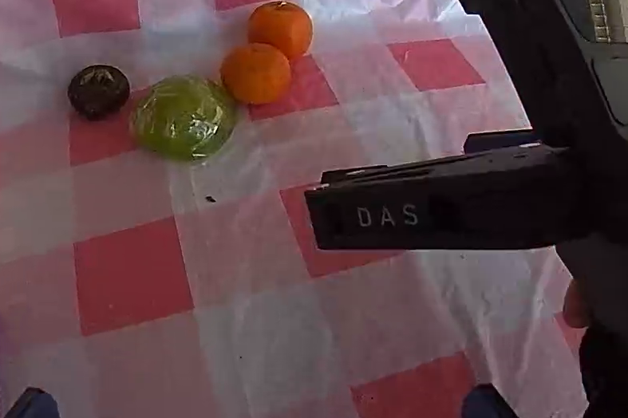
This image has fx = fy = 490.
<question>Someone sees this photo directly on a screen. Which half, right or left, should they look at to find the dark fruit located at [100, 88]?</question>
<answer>Left.</answer>
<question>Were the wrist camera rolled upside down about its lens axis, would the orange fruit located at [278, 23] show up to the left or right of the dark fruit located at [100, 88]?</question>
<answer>Left.</answer>
